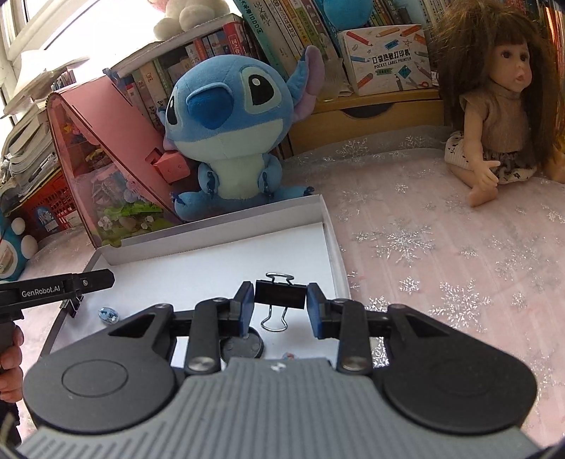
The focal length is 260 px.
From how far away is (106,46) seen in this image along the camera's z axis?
382 millimetres

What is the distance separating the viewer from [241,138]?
24.7 cm

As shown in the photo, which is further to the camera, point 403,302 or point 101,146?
point 101,146

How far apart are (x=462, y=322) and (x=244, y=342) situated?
159 mm

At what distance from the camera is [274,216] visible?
0.26 metres

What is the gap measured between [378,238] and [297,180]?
0.458ft

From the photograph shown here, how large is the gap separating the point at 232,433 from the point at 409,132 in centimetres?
37.5

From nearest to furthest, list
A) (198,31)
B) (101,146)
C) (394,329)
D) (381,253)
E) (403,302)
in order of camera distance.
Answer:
(394,329)
(403,302)
(381,253)
(101,146)
(198,31)

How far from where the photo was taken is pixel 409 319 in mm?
78

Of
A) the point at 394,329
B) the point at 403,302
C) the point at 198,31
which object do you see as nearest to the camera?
the point at 394,329

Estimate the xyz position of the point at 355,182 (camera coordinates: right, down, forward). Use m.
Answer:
(0.091, -0.051, 0.302)

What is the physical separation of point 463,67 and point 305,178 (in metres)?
0.24

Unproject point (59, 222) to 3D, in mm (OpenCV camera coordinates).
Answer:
(-490, -4, 435)

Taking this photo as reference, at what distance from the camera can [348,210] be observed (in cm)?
26.9

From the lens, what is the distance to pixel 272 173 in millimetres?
279

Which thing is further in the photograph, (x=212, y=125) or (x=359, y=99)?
(x=359, y=99)

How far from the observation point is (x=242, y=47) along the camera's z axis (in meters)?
0.28

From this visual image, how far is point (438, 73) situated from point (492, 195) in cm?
16.0

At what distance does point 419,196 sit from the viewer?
0.838 feet

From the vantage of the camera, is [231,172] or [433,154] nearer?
[231,172]

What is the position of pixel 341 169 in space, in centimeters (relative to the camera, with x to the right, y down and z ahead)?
(7.9, -7.0, 32.4)

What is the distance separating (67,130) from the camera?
0.23 metres

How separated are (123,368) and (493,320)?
0.21m
